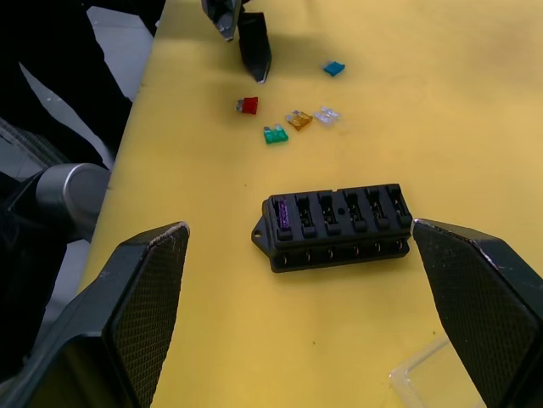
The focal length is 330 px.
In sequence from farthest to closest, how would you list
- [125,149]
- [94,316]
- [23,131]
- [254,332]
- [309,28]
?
1. [23,131]
2. [309,28]
3. [125,149]
4. [254,332]
5. [94,316]

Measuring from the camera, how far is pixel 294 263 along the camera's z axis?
204 mm

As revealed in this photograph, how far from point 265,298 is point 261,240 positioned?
1.42 inches

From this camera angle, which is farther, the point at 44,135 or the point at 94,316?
the point at 44,135

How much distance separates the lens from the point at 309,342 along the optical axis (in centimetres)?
18.9

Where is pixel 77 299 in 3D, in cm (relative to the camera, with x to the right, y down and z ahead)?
(-3.6, 1.8, 6.1)

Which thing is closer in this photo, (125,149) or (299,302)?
(299,302)

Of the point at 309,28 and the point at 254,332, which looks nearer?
the point at 254,332

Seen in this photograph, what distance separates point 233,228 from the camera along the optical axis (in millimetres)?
223

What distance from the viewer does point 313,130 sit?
0.876 feet

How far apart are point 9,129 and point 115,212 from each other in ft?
2.504

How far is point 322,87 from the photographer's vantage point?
292 millimetres

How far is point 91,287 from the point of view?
6.4cm

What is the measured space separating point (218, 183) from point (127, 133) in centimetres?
8.7

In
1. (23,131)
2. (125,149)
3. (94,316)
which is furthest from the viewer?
(23,131)

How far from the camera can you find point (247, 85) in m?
0.289

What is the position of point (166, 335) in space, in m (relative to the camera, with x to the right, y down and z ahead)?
(-0.026, 0.033, 0.081)

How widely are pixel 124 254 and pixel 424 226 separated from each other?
3.24 inches

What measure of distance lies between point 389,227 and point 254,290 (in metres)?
0.091

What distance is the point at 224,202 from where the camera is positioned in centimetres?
23.1

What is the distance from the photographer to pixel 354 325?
0.640 ft

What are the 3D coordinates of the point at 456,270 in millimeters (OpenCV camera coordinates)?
(46, 17, 80)
